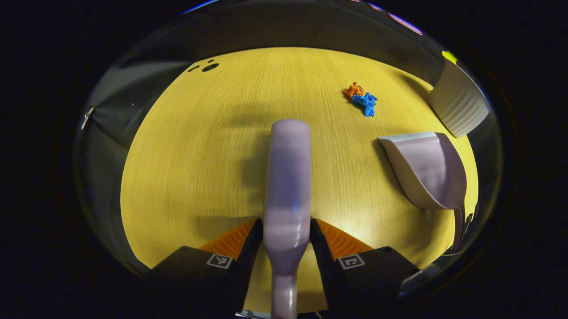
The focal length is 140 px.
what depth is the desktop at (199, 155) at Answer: ~174 millimeters
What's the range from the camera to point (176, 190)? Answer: ~155 millimeters
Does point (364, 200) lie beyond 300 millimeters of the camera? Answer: no
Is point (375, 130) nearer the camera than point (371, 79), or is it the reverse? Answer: point (375, 130)
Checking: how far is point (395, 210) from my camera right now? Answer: ~140 millimeters
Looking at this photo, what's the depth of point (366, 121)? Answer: ~192 millimeters
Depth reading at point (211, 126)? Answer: ~192 millimeters
